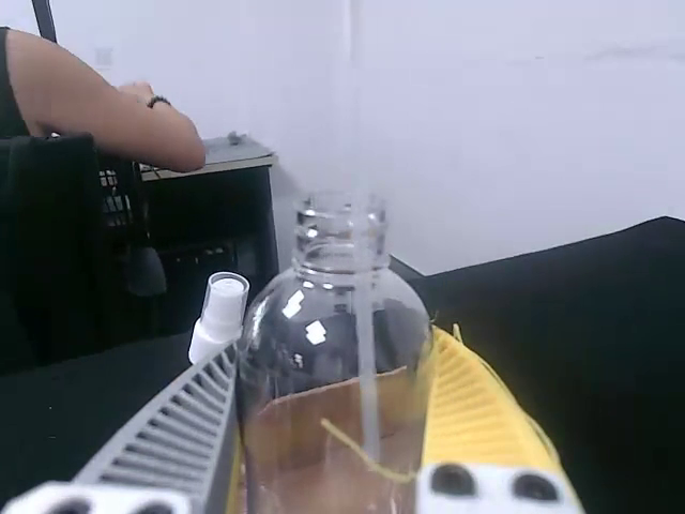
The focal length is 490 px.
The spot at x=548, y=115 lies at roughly 94.8 cm from the camera.
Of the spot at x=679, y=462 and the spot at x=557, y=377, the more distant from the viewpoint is the spot at x=557, y=377.
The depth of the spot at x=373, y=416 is 9.7 cm.
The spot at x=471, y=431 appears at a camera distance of 9.1 cm.
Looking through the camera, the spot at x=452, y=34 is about 113.9 cm away.
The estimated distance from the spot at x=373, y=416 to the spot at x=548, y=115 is 99.2 cm.
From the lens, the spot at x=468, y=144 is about 116.2 cm away.
